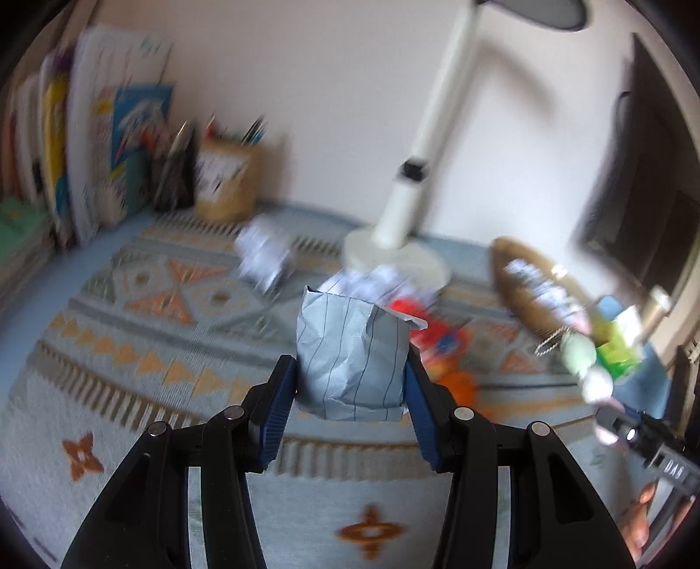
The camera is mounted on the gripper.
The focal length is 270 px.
Prompt: am i right that the spot at (x=270, y=499) is further from camera than the spot at (x=256, y=453)
Response: yes

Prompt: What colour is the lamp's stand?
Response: The lamp's stand is white.

Prompt: From where this photo was taken, how far away is the spot at (x=209, y=346) in cm? Tell me briefly.
Response: 19.8 centimeters from the camera.

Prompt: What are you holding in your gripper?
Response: A crumpled piece of lined paper.

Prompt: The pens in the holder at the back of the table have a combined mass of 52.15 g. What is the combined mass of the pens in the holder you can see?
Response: 52.15 g

Prompt: Taking the spot at (x=265, y=403) as the closer one, how much farther is the spot at (x=446, y=264) in cm? Answer in a sentence.
Response: The spot at (x=446, y=264) is farther by 34.7 centimeters.

Prompt: How much distance separates the camera from the crumpled lined paper ball @ (x=350, y=355) in cm? Tell me briefly.
Response: Looks like 10.3 centimeters.

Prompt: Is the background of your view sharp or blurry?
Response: The background looks blurry.

